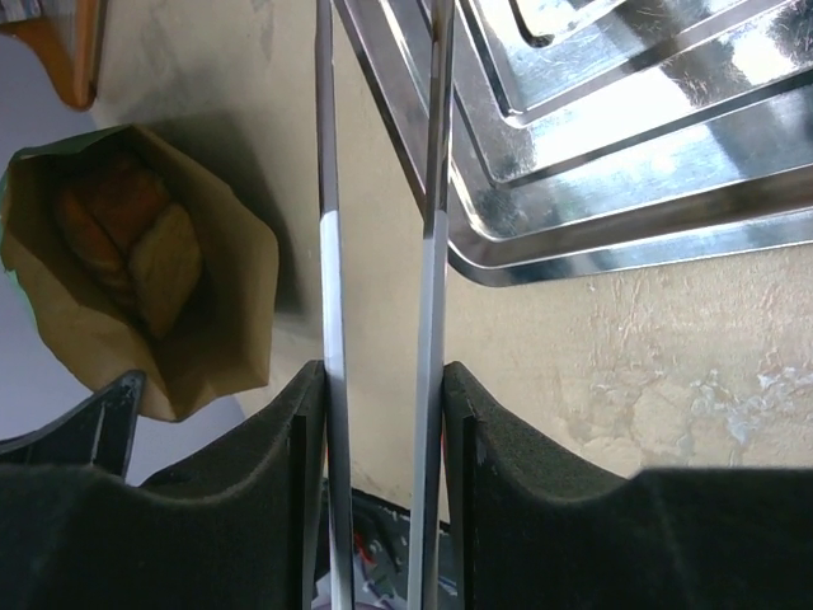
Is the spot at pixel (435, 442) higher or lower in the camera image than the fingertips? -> lower
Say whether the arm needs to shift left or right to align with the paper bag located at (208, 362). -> left
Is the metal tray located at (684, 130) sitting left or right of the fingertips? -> right
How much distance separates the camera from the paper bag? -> 48.2 cm
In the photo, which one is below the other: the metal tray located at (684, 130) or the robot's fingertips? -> the robot's fingertips
